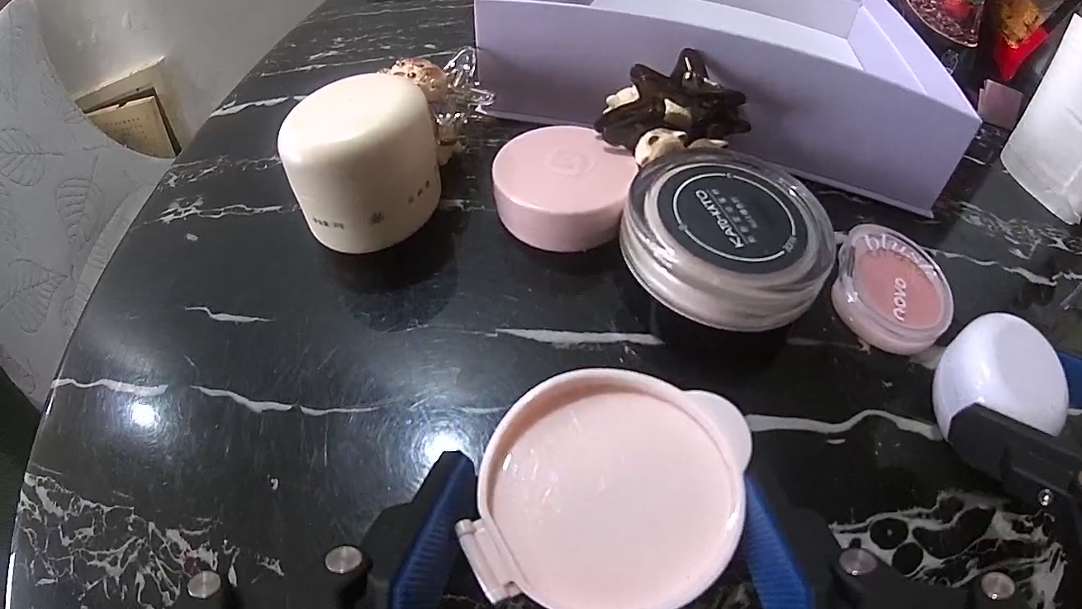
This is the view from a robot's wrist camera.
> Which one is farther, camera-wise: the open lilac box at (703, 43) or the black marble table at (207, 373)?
the open lilac box
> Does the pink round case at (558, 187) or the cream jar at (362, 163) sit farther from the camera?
the pink round case
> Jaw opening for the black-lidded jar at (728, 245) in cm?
6cm
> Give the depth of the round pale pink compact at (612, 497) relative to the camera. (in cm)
10cm
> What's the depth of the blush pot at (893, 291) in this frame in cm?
16cm
